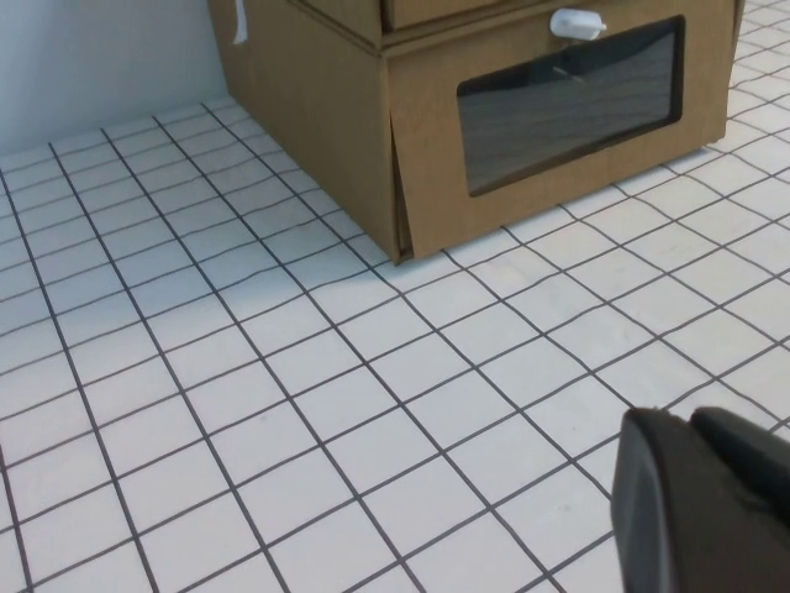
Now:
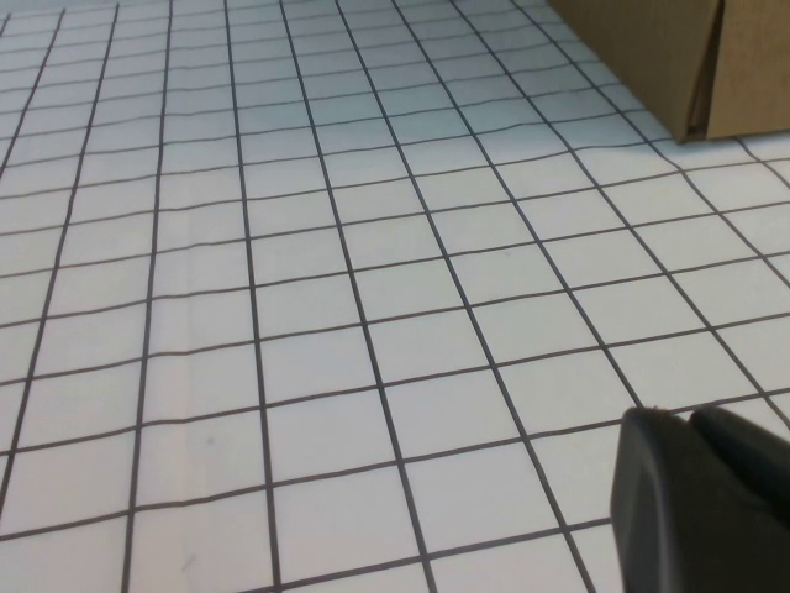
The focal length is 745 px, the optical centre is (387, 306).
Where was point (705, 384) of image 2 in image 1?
[444, 512]
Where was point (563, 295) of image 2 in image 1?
[318, 451]
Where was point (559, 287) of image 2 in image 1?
[314, 443]
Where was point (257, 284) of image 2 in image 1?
[21, 520]
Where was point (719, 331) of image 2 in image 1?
[448, 453]
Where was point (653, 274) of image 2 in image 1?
[391, 408]
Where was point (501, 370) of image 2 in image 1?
[273, 549]
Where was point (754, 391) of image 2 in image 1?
[483, 506]
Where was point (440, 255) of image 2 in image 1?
[200, 437]
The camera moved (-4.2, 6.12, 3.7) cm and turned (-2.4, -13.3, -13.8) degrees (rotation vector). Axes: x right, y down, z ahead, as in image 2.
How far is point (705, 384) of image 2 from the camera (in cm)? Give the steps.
Match in image 1: (444, 512)
Lens distortion: small
Corrected for the turn = (444, 512) rotated by (2.4, 13.3, 13.8) degrees = (571, 515)
Shift in x = 571 − 705 = -134 px
Pixels from centre = 571 − 387 = 184 px
Depth = (focal length × move right − pixels from centre × move ahead) ÷ shift = (745 × (-4.2) − 184 × 3.7) ÷ (-134) = (-3129 − 680.8) ÷ (-134) = -3809.8 ÷ (-134) = 28.4 cm
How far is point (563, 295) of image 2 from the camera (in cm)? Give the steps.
Match in image 1: (318, 451)
Lens distortion: small
Corrected for the turn = (318, 451) rotated by (2.4, 13.3, 13.8) degrees = (461, 419)
Shift in y = 419 − 295 = 124 px
Pixels from centre = 419 − 306 = 113 px
Depth = (focal length × move down − pixels from centre × move ahead) ÷ shift = (745 × 6.12 − 113 × 3.7) ÷ 124 = (4559.4 − 418.1) ÷ 124 = 4141.3 ÷ 124 = 33.4 cm
